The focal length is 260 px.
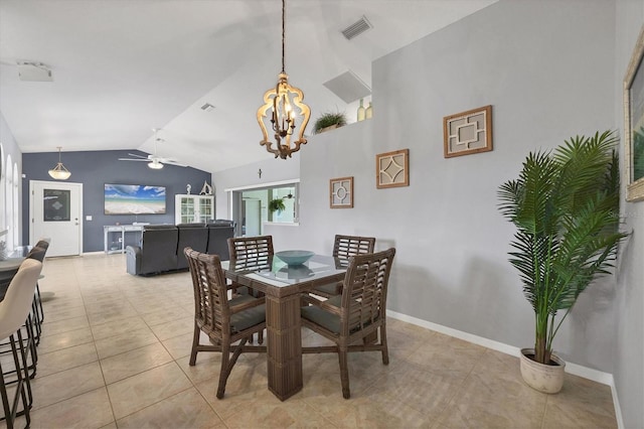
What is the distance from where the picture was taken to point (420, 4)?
2414mm

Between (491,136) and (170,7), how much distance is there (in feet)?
10.1

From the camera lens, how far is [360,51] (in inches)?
123

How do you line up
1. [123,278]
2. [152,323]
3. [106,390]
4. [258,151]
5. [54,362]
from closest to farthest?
[106,390], [54,362], [152,323], [123,278], [258,151]

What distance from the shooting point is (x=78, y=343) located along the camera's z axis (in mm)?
2402

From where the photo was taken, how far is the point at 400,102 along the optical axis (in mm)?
2930

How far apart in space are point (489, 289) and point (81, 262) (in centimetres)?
833

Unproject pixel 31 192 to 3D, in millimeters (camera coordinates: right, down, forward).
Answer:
(-7182, -535, 6535)

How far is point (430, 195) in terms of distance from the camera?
2.72 metres

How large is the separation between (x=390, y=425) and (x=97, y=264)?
7.26m

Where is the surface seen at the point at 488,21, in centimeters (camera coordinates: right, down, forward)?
(147, -170, 233)

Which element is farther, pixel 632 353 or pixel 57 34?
pixel 57 34

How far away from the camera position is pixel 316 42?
3.14m

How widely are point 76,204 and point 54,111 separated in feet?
13.8

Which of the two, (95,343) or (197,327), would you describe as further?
(95,343)

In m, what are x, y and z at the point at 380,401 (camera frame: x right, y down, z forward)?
(0.37, 1.18, 1.67)

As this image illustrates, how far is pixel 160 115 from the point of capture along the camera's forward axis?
5.05 metres

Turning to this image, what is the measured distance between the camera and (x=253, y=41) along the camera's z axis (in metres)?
3.20

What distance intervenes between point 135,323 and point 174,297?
2.88 ft

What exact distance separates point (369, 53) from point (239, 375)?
3.49 meters

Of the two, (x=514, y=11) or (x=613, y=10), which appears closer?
(x=613, y=10)

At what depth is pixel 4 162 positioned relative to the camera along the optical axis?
3.94 m

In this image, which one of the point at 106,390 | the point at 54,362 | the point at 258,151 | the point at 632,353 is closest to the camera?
the point at 632,353
